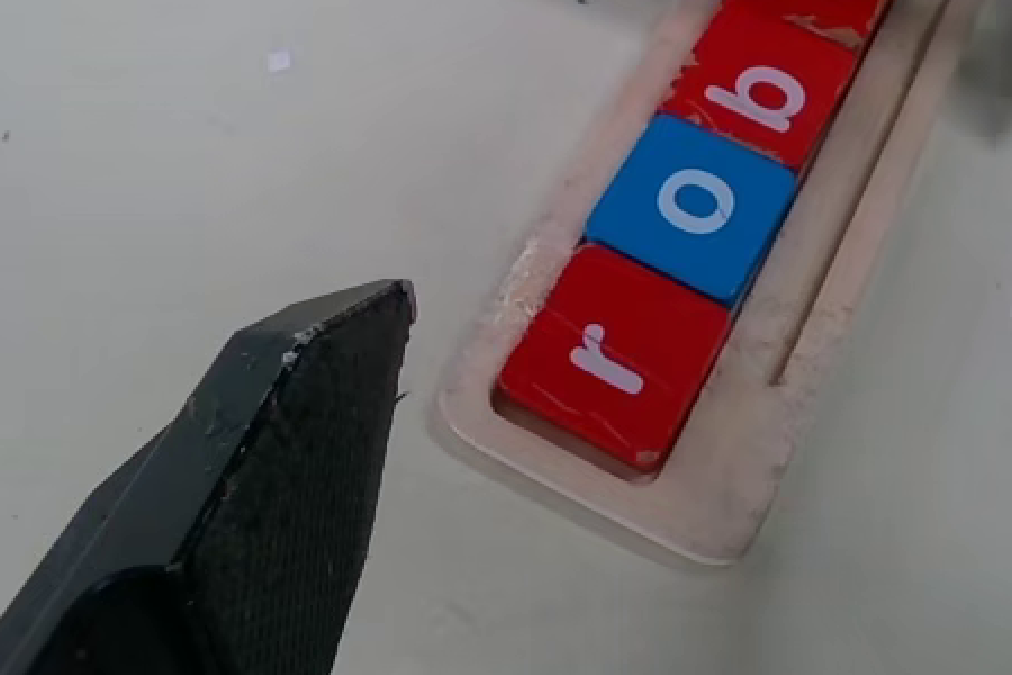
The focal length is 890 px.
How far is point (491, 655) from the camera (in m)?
0.140
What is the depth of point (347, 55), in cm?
19.6
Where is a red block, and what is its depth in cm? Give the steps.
Position in the image: (615, 358)
Endpoints: (536, 316), (695, 396)
Size in the image = sqrt((695 - 536)^2 + (396 - 316)^2) = 178 px
True size: about 3.1 cm
Distance = focal length * true size / size in the image = 890 * 3.1 / 178 = 15.5 cm
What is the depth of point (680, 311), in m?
0.159
